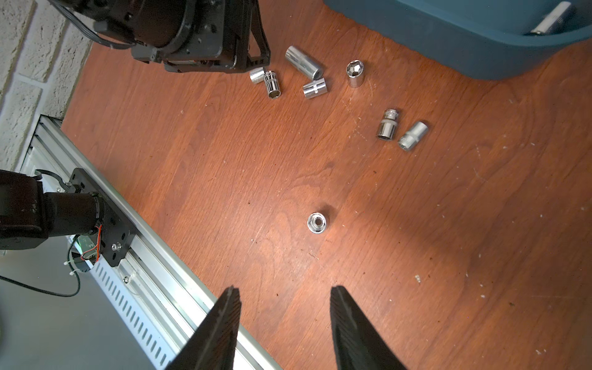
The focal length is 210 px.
Which sits nearest the claw tips: the lone upright socket at x=316, y=222 or the storage box at x=448, y=38? Answer in a sentence.
Answer: The lone upright socket — that one's closer.
